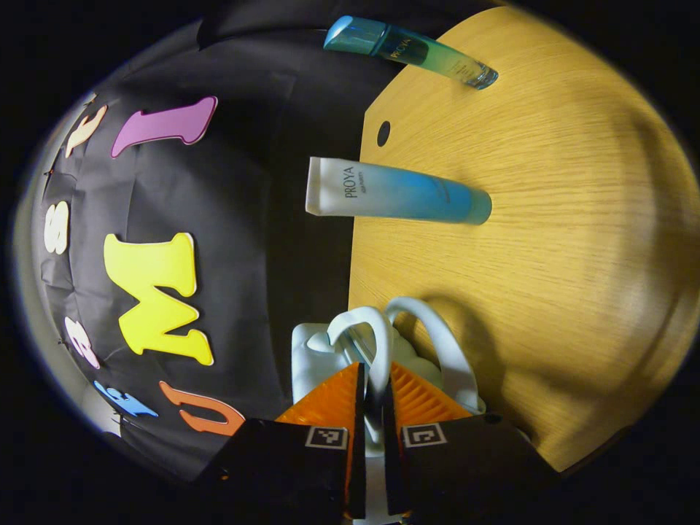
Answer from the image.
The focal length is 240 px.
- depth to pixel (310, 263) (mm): 446
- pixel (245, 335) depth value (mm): 434
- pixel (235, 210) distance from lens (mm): 399
